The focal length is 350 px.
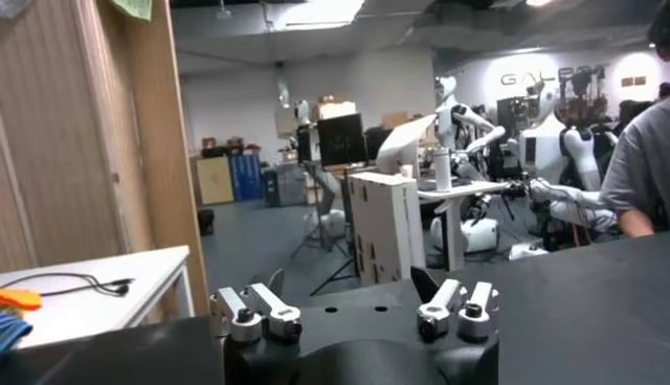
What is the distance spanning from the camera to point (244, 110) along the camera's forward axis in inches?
296.50

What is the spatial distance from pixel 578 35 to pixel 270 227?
7.29 m

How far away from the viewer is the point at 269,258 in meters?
3.49

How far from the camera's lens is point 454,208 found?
1.61m

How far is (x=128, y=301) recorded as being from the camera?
0.75 m

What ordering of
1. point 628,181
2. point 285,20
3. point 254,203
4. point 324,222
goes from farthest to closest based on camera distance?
point 254,203, point 285,20, point 324,222, point 628,181

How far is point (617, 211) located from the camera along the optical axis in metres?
1.13

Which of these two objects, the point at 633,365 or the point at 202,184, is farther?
the point at 202,184

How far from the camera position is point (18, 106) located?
5.365 ft

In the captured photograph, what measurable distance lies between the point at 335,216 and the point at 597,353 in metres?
3.41

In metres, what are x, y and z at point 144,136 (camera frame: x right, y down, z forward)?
(-1.160, -0.349, 2.079)

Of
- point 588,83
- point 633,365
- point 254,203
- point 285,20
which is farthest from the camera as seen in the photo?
point 254,203

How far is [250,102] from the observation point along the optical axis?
295.67 inches

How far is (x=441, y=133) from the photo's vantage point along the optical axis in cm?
292.5

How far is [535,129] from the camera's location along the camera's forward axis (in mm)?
1995

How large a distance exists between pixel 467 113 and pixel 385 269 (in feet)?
5.82

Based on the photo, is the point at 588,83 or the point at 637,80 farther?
the point at 637,80

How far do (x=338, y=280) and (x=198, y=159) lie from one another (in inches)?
229.02

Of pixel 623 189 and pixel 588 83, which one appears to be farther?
pixel 588 83

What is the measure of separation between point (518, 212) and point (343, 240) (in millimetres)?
2011

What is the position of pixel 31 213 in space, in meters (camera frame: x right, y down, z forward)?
(-1.529, 0.101, 1.715)

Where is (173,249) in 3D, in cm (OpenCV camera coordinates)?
(-54.7, 18.7, 115.2)

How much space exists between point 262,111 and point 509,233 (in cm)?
583.1
